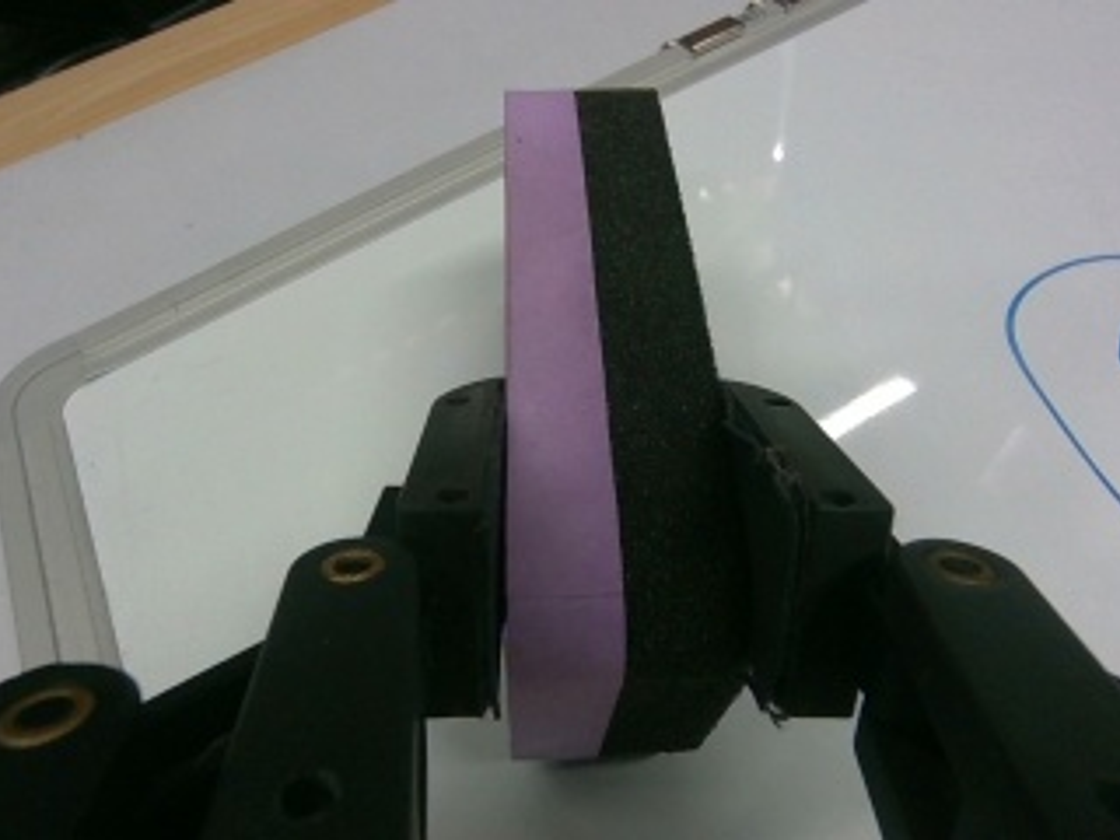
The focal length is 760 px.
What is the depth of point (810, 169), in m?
0.19
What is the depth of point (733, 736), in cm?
12.4
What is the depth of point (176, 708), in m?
0.06
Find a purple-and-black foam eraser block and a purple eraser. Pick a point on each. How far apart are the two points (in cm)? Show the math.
Purple-and-black foam eraser block: pixel (628, 614), depth ≈ 7.9 cm
Purple eraser: pixel (568, 607), depth ≈ 7.9 cm
Offset across the image ≈ 0.6 cm
Depth offset = 7.9 - 7.9 = 0.0 cm
Straight-line distance = sqrt(offset across the image^2 + depth offset^2) = sqrt(0.6^2 + 0.0^2) = 0.6 cm
